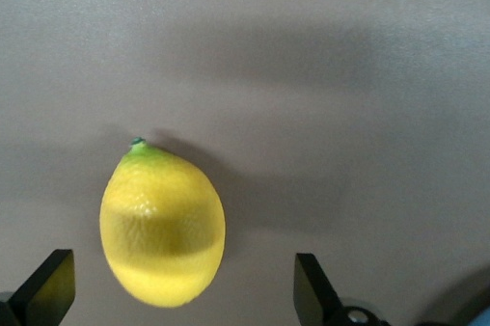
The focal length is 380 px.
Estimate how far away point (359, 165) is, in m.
0.224
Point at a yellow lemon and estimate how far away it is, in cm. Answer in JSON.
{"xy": [161, 207], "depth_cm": 17.0}
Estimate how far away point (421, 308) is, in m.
0.251
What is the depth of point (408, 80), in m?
0.211
